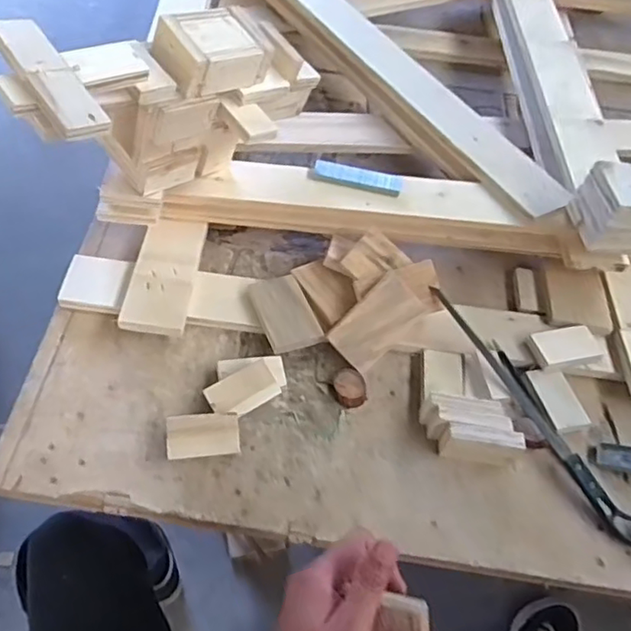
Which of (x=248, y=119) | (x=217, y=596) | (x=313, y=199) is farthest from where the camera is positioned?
(x=217, y=596)

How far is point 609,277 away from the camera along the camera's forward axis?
76.8 cm

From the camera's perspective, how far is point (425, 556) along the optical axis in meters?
0.569

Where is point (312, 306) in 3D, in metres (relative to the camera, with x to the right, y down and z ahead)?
(-0.005, -0.010, 0.696)

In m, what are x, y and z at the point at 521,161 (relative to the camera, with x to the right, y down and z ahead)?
(0.258, -0.195, 0.812)

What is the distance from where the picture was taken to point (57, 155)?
1.959 metres

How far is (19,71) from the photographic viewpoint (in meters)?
0.496

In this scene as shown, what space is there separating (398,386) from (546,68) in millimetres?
568

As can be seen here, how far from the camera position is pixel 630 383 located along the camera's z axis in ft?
2.303

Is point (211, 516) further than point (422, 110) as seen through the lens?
No

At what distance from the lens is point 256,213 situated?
2.475 feet

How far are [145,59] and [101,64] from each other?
43 mm

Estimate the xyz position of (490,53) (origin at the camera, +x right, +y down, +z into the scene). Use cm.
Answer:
(29.9, -45.5, 110.9)

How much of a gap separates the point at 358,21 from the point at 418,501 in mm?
720

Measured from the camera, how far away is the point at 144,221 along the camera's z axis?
718 millimetres

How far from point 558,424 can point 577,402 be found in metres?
0.038

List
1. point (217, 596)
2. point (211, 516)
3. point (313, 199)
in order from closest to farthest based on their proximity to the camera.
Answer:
point (211, 516) → point (313, 199) → point (217, 596)

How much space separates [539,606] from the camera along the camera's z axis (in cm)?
112.7

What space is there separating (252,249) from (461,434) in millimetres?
343

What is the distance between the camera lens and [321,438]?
629 mm

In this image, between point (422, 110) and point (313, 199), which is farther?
point (422, 110)

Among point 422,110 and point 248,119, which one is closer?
point 248,119

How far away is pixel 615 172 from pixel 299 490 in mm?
477
